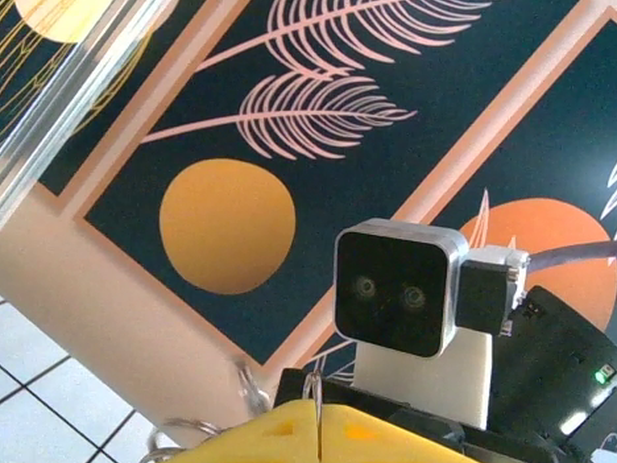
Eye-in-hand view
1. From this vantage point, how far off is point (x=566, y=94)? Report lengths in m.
0.63 metres
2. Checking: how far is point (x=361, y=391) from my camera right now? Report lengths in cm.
19 centimetres
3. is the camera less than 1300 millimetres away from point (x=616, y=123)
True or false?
true
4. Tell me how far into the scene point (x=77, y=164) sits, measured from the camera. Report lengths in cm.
68 centimetres
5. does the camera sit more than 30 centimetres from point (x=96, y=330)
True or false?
true
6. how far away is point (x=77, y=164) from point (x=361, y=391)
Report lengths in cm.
61 centimetres
